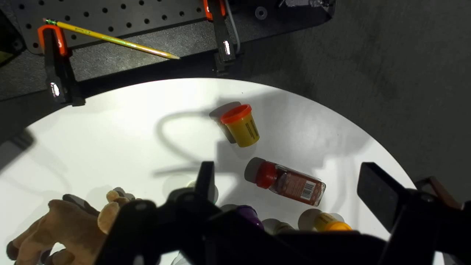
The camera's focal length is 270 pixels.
Input: Along its longest axis, how long is the bottle at column 290, row 183?
Output: Approx. 11.5 centimeters
Input: How much is the width of the bottle at column 290, row 183?
Output: Approx. 4.6 centimeters
